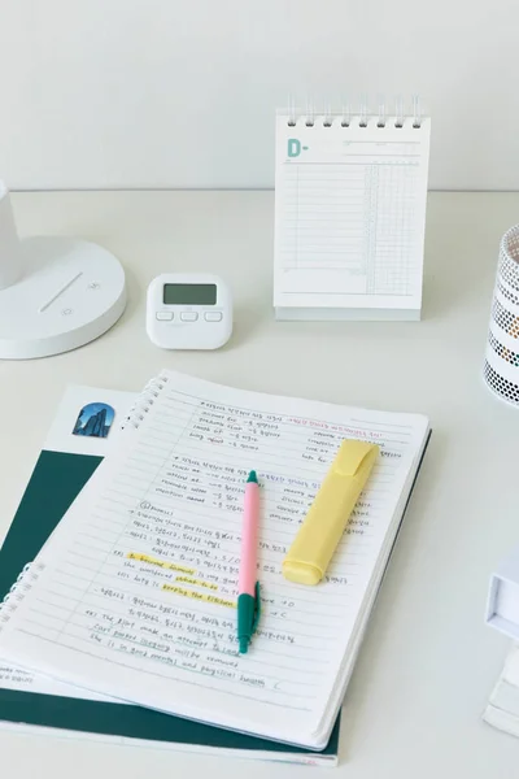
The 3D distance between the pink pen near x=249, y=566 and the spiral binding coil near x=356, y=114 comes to 38 centimeters.
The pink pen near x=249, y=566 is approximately 1 centimeter in width.
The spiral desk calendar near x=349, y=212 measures 11 centimeters across.
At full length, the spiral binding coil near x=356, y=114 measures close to 11 centimeters.
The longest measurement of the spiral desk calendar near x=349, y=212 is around 16 centimeters.
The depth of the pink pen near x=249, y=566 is 94 centimeters.
